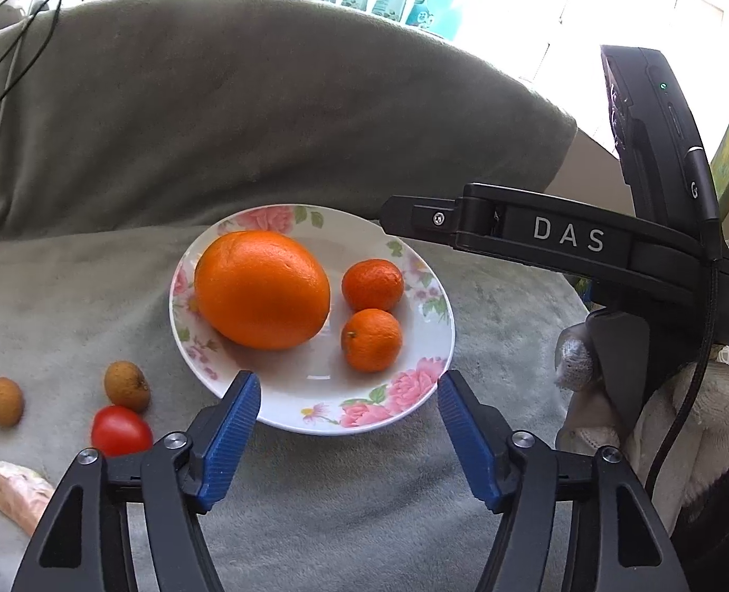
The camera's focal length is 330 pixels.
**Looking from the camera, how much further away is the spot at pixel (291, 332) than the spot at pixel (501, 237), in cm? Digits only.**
7.3

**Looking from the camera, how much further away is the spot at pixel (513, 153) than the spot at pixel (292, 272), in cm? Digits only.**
17.0

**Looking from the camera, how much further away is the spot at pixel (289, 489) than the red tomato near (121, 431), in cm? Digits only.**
3.1

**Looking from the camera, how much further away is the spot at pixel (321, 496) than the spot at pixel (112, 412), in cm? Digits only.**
3.0

